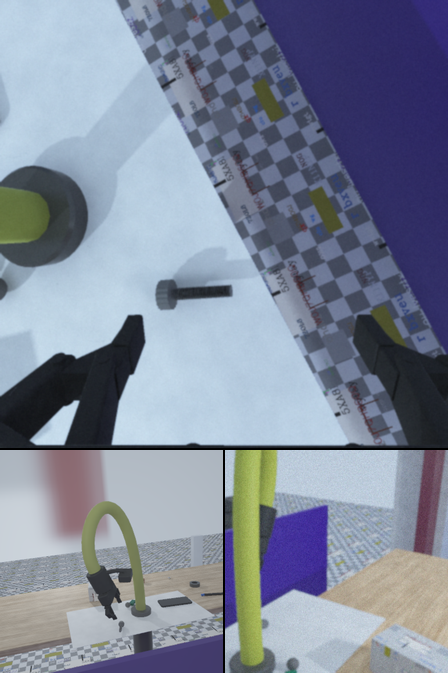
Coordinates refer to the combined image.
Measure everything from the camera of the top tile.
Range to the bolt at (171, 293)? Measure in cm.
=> 23.1
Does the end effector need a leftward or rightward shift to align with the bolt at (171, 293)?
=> left
